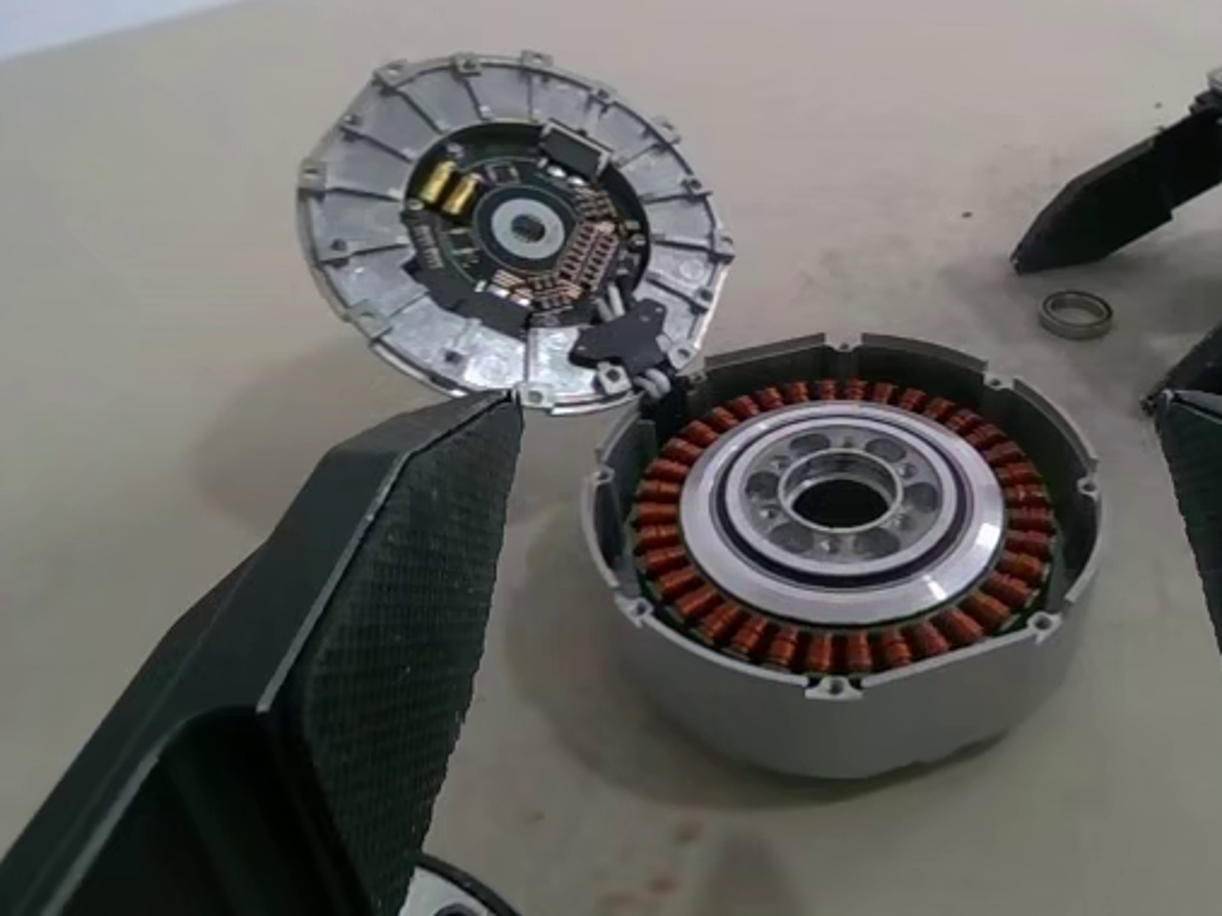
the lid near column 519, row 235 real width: 7.5 cm.
